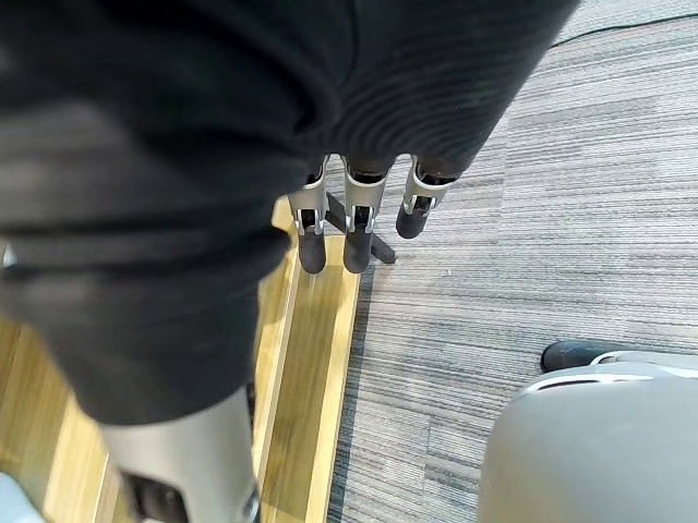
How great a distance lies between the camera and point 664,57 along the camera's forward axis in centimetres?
45.8

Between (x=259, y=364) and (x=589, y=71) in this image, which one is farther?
(x=589, y=71)

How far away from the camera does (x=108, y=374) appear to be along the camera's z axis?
5.1cm

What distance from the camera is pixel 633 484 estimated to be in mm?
99

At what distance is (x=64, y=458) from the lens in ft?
0.850

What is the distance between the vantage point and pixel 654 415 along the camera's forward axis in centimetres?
12.3

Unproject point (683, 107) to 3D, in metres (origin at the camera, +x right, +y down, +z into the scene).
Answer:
(0.476, -0.233, 0.436)

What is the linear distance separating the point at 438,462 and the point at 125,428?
0.559 meters

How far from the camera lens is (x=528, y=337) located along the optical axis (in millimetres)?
480

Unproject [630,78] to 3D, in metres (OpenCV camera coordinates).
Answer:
(0.436, -0.294, 0.477)

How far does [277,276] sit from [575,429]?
0.336 m

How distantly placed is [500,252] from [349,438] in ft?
1.358

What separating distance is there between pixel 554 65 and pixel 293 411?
2.348 feet

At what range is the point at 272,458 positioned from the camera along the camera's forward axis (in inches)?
20.92

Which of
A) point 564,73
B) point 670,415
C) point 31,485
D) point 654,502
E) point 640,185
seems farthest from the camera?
point 564,73

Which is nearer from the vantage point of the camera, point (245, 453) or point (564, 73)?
point (245, 453)

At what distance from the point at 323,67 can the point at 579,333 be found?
533mm

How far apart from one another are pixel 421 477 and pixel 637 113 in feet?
2.079

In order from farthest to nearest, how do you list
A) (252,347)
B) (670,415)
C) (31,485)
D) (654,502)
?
(31,485) > (670,415) > (654,502) > (252,347)

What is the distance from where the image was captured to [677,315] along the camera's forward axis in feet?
1.304

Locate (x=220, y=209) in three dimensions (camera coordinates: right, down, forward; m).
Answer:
(-0.017, -0.009, 0.046)

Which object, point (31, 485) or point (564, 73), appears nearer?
point (31, 485)

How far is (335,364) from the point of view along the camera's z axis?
53.3cm
